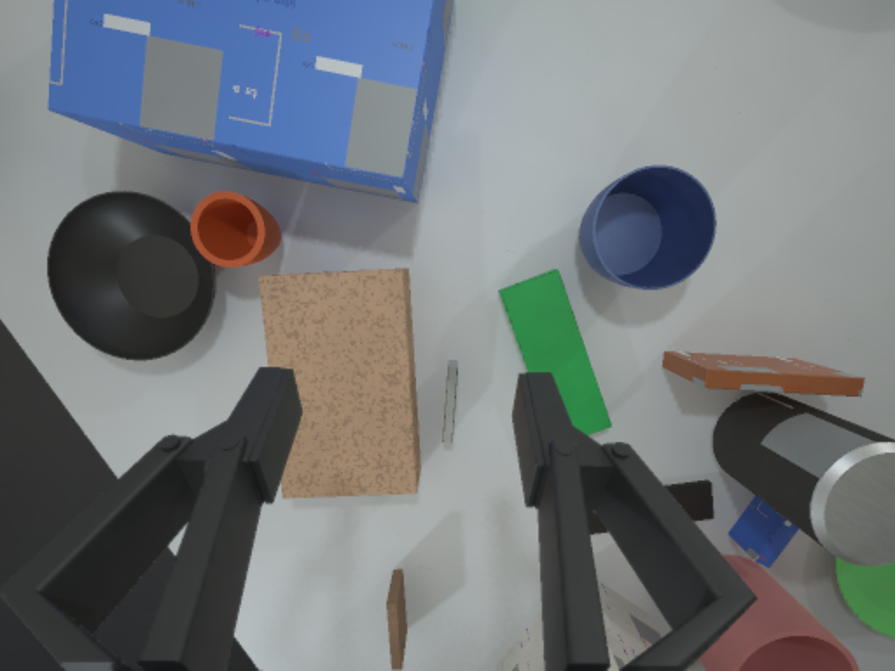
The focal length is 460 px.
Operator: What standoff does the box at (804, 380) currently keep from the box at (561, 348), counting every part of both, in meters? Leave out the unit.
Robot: 0.053
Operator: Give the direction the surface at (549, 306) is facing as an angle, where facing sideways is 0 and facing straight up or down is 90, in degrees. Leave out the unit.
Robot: 90
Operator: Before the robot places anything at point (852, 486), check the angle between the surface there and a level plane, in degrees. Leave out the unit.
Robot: 0
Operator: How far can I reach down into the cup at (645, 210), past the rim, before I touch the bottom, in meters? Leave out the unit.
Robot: 0.056
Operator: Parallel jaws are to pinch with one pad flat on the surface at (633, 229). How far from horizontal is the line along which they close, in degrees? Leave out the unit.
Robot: 90
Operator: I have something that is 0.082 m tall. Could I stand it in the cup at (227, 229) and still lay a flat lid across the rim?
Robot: No
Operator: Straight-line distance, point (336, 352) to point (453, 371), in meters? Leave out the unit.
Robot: 0.083
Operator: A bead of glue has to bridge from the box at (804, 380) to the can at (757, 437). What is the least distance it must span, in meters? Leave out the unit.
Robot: 0.014
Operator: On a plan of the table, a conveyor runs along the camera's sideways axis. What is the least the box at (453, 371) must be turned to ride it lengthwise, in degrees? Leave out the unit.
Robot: 86
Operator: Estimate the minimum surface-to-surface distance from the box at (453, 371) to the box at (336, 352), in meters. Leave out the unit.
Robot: 0.019
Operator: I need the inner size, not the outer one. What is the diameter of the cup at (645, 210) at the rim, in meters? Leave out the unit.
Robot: 0.071
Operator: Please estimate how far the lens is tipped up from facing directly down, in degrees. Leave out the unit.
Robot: 9
